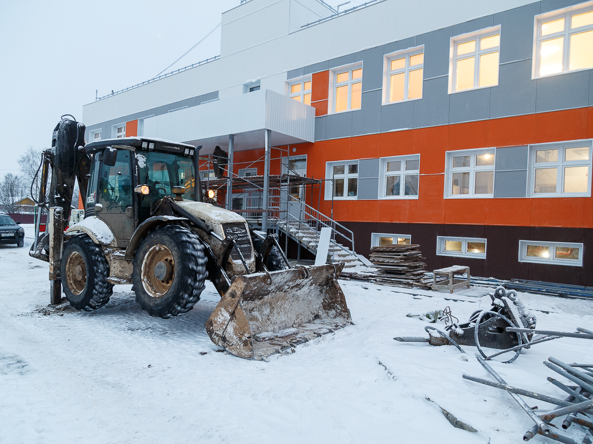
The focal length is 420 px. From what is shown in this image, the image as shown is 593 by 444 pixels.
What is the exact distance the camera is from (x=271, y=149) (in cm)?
1836

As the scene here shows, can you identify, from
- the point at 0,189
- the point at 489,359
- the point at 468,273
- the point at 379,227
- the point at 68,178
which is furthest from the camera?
the point at 0,189

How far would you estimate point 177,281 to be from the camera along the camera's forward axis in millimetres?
5308

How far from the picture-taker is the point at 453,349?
5072 millimetres

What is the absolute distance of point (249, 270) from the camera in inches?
232

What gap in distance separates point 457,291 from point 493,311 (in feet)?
17.1

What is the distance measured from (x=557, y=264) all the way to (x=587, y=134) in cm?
347

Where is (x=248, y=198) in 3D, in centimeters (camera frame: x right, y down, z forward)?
(-203, -100, 1792)

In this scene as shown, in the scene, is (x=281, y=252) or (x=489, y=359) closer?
(x=489, y=359)

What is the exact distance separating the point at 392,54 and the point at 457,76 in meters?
2.50

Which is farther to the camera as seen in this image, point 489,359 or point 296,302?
point 296,302

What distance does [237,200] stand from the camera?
63.3 ft

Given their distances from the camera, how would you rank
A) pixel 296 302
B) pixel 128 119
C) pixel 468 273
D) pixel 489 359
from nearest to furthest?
pixel 489 359, pixel 296 302, pixel 468 273, pixel 128 119

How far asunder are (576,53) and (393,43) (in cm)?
551

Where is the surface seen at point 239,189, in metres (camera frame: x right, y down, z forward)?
(-2.41, -1.37, 17.77)

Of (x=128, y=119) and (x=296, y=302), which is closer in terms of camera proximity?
(x=296, y=302)

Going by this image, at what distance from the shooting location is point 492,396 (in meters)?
3.81

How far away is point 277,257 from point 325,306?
3.65 feet

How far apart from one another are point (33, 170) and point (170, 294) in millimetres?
68790

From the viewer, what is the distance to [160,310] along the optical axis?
17.7 ft

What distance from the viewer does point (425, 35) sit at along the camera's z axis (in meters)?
14.0

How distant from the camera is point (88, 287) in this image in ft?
21.9

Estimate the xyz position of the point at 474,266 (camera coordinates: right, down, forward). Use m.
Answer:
(5.32, 1.33, 12.67)
